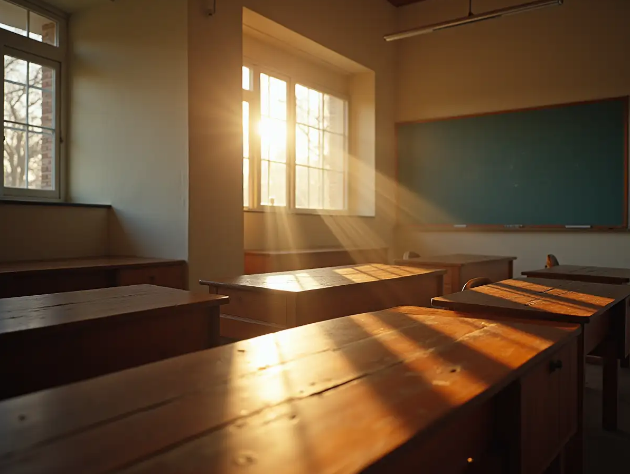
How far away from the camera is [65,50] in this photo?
4.53 meters

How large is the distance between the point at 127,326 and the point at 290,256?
119 inches

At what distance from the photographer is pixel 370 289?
9.22 ft

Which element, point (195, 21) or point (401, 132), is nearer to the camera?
point (195, 21)

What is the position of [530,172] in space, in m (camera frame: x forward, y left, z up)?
(6.17, -2.57, 0.77)

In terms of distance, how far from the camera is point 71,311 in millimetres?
1693

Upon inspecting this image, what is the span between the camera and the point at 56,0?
4.29m

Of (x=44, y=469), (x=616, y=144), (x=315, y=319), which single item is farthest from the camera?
(x=616, y=144)

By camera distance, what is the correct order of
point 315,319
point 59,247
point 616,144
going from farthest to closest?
point 616,144, point 59,247, point 315,319

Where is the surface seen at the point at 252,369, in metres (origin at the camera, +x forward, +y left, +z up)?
(1.06, 0.13, -0.27)

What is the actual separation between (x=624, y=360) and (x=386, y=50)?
4912mm

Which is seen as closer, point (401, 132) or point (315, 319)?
point (315, 319)

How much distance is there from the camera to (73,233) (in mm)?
4099

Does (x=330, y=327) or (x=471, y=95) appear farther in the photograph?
(x=471, y=95)

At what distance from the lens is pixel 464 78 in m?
6.63

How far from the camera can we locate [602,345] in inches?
92.1

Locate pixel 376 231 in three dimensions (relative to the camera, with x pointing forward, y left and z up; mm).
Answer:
(6824, -805, 76)

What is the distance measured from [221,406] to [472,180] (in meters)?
6.16

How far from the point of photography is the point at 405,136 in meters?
7.09

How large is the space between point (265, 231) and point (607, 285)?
342 cm

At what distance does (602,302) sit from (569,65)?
4.94 meters

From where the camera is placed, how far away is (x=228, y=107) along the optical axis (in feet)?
14.2

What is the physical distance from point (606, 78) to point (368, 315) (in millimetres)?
5507
